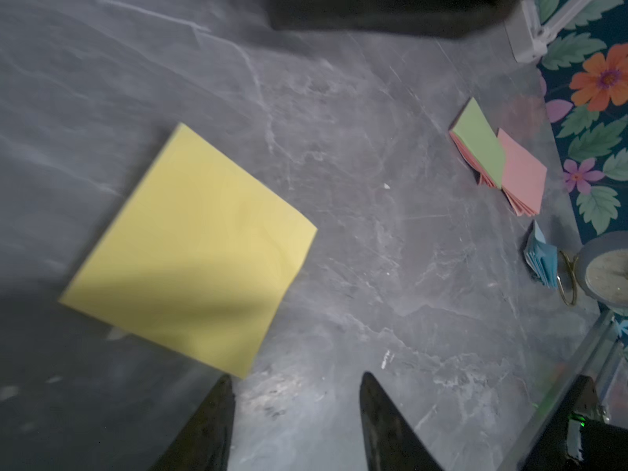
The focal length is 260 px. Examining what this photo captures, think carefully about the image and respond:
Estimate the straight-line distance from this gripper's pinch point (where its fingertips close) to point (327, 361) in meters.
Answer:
0.057

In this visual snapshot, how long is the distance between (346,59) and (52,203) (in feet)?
0.648

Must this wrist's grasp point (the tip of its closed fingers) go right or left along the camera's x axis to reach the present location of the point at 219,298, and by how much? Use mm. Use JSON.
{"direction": "left", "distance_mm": 40}

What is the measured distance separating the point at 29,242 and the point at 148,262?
0.124 feet

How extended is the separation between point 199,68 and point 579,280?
490 mm

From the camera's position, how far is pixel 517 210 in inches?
12.95

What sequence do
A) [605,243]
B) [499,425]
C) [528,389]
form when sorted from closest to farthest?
[499,425] < [528,389] < [605,243]

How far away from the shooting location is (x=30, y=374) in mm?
84

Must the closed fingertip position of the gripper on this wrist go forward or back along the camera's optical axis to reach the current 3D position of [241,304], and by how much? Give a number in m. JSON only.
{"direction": "forward", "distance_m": 0.031}

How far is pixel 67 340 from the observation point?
0.090 meters

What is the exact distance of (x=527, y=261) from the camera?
1.030ft

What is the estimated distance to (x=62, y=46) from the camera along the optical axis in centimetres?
10.3

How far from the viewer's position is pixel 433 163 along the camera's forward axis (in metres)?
0.245

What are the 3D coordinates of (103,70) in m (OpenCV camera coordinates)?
(-0.092, -0.067, 0.110)

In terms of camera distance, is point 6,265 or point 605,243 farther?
point 605,243

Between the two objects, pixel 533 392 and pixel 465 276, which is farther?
pixel 533 392

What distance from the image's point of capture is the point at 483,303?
0.253m

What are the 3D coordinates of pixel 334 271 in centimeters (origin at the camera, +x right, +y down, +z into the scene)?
(1.2, 2.0, 16.1)

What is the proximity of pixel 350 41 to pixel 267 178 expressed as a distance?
137 mm

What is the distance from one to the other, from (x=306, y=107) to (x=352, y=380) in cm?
16.0

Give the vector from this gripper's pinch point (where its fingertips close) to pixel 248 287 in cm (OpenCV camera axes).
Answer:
(-2.8, -2.7, 3.4)

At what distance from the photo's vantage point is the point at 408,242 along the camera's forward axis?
0.206m

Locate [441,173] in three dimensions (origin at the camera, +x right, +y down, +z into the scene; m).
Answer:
(0.117, -0.054, 0.250)

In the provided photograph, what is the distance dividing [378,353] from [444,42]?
316 millimetres

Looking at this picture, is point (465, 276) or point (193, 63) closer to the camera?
point (193, 63)

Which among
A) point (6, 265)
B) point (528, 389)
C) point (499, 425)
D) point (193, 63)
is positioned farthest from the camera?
point (528, 389)

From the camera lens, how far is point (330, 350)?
15.1 centimetres
